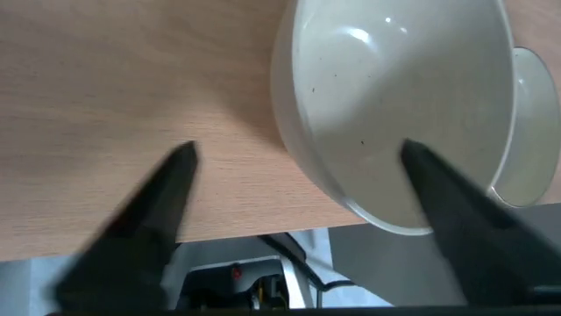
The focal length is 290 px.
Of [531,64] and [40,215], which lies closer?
[40,215]

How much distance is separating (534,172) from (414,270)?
1.557ft

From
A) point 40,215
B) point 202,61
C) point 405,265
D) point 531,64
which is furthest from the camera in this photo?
point 405,265

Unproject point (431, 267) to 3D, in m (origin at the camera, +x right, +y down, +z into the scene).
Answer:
(0.336, 0.235, 0.628)

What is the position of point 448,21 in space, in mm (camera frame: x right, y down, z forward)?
(94, -78, 159)

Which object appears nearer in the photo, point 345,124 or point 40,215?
point 40,215

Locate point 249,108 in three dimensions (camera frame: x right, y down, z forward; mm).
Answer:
(-17, -30, 161)

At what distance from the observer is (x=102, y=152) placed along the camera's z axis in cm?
12.7

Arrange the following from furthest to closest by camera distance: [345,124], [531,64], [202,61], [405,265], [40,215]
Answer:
[405,265], [531,64], [345,124], [202,61], [40,215]

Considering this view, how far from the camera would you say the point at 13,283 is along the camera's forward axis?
2.076 feet

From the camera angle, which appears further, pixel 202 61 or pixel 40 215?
pixel 202 61

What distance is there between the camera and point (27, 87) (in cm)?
11.5

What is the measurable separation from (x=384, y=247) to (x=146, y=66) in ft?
2.468

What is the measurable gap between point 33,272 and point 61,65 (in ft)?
2.856

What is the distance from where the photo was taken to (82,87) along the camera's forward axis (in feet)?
0.408

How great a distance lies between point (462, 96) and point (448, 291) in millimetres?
594

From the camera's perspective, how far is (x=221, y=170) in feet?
0.502

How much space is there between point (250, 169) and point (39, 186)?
0.094m

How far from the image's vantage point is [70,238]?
0.399ft

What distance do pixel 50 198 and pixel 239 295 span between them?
712 mm

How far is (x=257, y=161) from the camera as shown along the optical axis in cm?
16.3

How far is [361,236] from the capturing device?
0.825 m

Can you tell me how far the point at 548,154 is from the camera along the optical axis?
0.908ft
